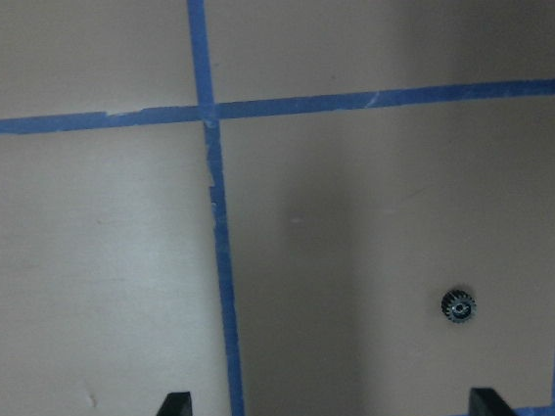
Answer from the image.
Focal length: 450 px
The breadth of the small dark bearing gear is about 24 mm.
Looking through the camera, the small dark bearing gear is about 317 mm away.
